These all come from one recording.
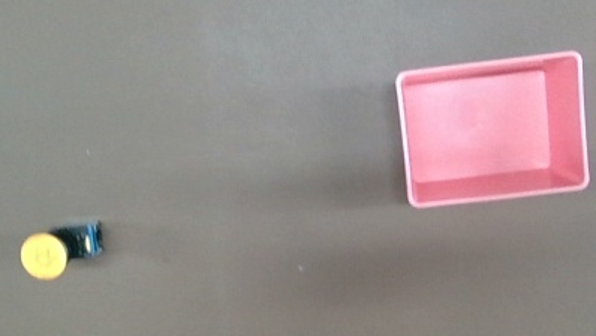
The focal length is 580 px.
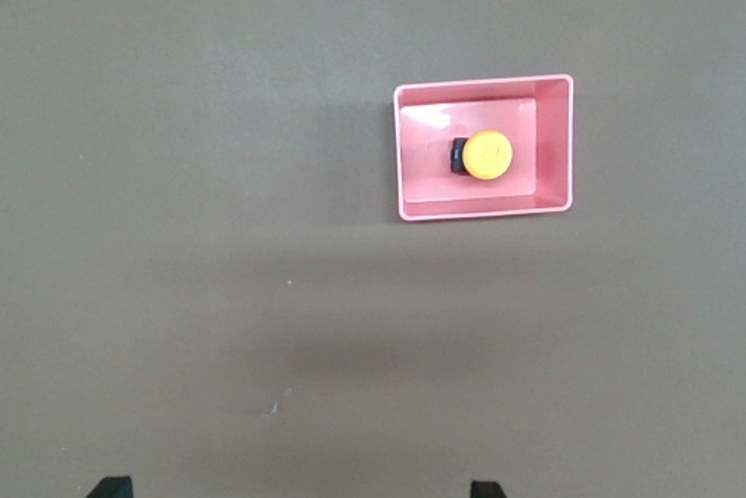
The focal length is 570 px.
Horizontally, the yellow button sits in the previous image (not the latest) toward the left.
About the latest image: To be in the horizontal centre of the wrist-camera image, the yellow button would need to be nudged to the left.
